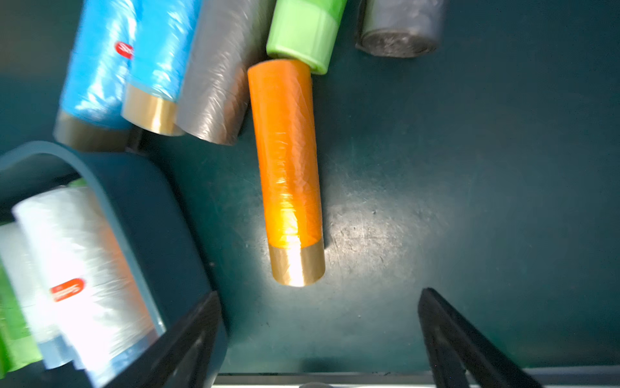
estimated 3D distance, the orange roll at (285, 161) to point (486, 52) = 6 in
